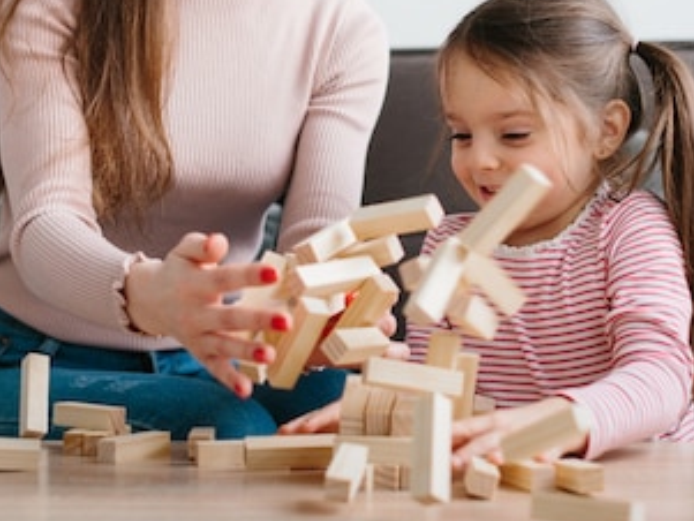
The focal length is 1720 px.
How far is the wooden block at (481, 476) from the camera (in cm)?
119.5
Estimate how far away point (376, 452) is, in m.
1.241
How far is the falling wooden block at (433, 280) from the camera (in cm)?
122.0
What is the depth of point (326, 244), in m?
1.327
